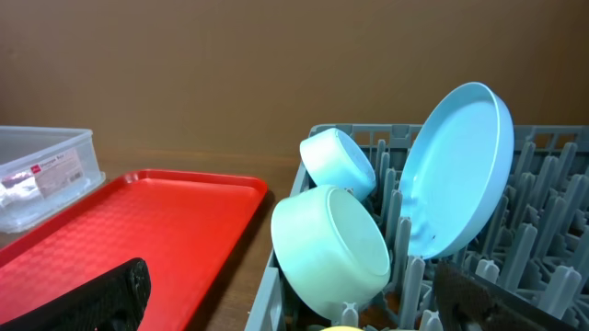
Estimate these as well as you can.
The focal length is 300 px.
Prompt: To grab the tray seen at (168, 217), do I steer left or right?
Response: Left

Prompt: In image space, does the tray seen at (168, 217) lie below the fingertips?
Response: No

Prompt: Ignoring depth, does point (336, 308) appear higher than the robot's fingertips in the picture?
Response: No

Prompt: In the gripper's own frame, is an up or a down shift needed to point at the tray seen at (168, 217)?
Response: Down

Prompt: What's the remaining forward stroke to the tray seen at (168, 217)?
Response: Approx. 12.2 inches

